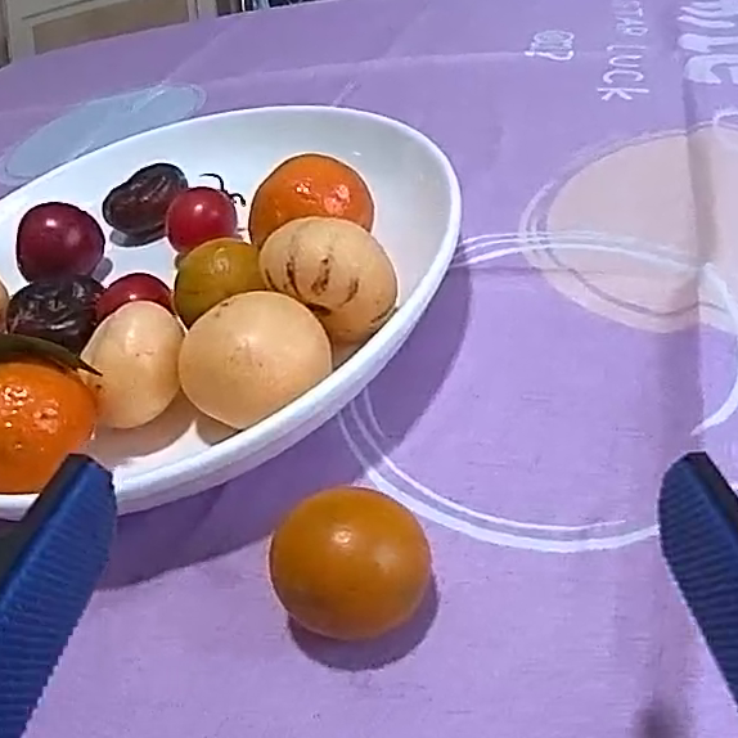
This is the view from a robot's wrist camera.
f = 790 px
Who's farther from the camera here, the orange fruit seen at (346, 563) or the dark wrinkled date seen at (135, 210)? dark wrinkled date
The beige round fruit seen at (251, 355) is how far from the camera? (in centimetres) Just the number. 22.3
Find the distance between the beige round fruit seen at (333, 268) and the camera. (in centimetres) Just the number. 24.0
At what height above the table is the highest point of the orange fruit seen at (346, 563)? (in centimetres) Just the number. 3.5
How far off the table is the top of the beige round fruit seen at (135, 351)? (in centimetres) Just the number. 4.9
